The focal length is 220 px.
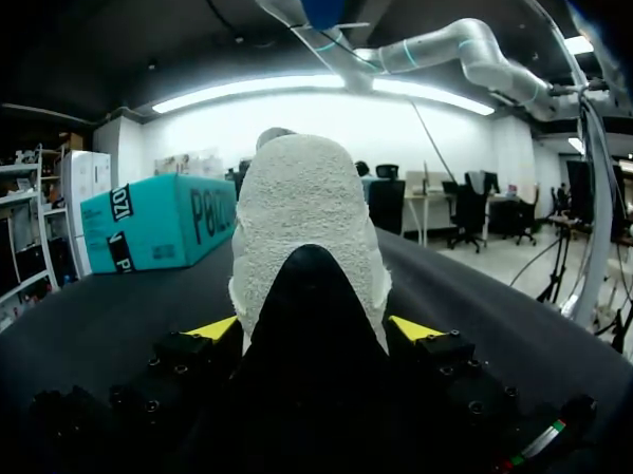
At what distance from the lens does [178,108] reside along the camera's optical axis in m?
2.761

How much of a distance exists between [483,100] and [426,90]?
53.75 inches

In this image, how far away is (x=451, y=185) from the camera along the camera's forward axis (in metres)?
2.960

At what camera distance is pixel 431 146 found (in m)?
3.237

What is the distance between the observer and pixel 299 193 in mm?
95

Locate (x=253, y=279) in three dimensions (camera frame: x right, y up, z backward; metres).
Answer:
(-0.027, -0.018, -0.092)

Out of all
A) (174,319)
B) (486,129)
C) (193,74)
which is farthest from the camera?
(486,129)

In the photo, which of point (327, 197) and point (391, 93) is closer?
point (327, 197)

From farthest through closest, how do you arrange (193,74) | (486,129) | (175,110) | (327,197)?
(486,129) → (175,110) → (193,74) → (327,197)

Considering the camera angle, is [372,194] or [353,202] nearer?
[353,202]

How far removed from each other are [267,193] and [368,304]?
0.064 metres

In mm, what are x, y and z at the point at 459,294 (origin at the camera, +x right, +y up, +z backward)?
(135, -53, -175)

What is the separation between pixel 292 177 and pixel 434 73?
4.224m

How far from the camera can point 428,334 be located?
78mm

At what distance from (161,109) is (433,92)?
4.316m

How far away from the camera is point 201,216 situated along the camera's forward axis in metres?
0.397

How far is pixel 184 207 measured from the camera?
1.073 ft

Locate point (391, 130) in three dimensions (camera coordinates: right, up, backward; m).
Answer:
(1.202, 1.716, -3.152)

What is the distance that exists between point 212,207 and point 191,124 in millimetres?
3449

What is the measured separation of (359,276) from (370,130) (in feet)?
11.704

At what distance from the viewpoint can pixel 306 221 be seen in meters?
0.093

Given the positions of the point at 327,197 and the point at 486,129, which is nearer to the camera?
the point at 327,197

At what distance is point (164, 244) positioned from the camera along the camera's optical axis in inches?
12.22
